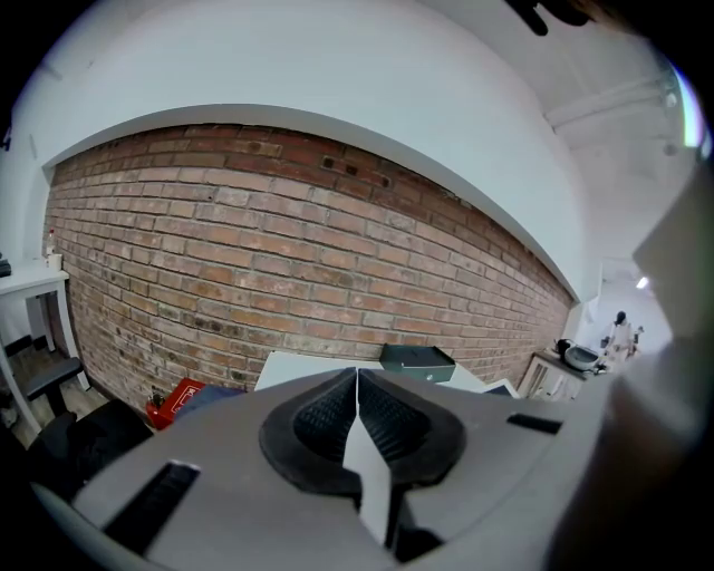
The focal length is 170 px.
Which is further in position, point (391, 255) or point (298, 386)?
point (391, 255)

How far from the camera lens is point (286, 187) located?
0.446 m

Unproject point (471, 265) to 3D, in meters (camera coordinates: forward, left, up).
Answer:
(0.660, -0.504, 0.088)

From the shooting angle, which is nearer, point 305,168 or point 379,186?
point 305,168

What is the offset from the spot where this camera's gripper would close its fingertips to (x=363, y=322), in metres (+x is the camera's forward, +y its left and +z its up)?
(0.461, -0.012, -0.075)

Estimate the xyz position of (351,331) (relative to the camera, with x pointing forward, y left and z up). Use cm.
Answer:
(56.6, 1.8, -15.9)

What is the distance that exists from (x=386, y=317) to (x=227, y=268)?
550 mm

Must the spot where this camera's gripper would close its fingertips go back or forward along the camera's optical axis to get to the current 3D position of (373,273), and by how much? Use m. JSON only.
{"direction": "forward", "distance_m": 0.443}

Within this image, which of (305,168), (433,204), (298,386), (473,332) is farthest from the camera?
(473,332)

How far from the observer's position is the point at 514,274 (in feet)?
2.521

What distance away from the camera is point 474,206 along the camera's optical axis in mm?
620

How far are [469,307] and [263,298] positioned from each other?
836 mm

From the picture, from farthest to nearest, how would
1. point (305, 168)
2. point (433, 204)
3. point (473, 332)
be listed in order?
point (473, 332), point (433, 204), point (305, 168)

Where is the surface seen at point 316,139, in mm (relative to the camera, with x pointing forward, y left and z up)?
(436, 133, 472)

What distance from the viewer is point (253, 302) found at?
1.553 ft

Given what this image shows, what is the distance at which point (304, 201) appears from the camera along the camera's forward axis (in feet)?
1.527

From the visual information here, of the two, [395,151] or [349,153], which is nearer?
[395,151]

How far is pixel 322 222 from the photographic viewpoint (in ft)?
1.606

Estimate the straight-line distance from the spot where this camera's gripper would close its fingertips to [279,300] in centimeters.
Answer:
45.6

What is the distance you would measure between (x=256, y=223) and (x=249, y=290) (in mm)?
204

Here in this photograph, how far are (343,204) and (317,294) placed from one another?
0.295m

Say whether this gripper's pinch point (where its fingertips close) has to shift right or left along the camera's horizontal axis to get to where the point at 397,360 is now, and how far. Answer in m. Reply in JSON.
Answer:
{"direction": "right", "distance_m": 0.119}

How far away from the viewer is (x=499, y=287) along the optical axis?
0.739 meters

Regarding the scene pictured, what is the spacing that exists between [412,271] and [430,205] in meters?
0.260

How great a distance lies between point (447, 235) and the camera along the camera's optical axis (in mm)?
605

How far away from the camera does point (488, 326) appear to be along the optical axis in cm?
76.1

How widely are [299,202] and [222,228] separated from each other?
0.251 meters
